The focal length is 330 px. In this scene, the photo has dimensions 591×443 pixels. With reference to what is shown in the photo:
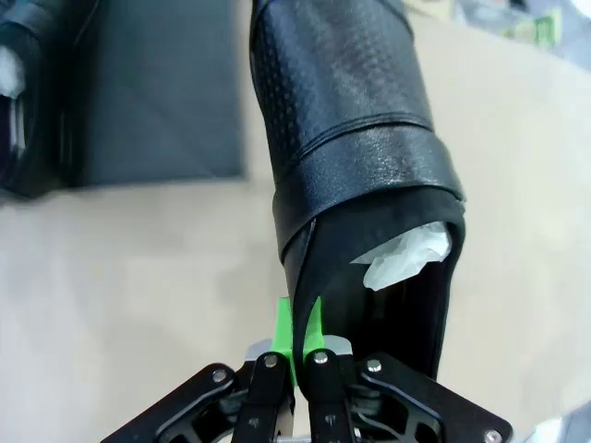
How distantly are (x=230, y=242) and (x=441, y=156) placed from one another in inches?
9.83

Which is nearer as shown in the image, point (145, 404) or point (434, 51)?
point (145, 404)

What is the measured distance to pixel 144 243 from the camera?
0.316 m

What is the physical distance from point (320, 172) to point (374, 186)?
0.72 inches

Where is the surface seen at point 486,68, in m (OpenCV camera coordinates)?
(0.245, -0.205, 0.352)

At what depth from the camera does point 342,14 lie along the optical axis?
114 mm

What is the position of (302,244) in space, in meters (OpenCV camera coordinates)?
(0.002, 0.006, 0.109)

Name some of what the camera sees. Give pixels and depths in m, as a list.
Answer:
- black dress shoe (356,156): 0.102 m
- stand (156,93): 0.239 m

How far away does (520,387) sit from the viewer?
363 mm

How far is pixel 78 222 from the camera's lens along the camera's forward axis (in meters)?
0.307

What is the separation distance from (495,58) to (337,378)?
454mm

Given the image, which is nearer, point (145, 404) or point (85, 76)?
point (85, 76)

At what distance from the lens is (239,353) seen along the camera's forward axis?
327 mm

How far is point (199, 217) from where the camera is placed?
32.1cm

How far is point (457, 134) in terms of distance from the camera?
1.141 feet

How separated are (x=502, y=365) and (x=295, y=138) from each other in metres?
0.426

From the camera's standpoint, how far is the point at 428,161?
103 mm

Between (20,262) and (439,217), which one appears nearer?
(439,217)
